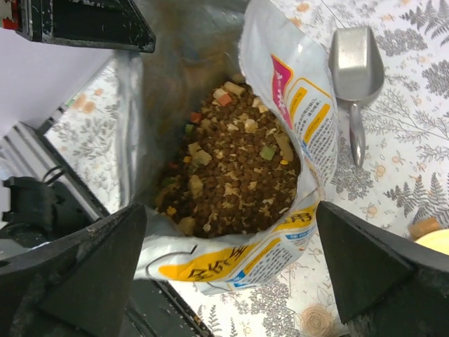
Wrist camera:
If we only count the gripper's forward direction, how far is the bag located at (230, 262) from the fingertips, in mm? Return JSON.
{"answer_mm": 8}
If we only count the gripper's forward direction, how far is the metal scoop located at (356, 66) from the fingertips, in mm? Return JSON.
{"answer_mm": 330}
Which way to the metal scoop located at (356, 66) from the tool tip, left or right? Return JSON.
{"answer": "right"}
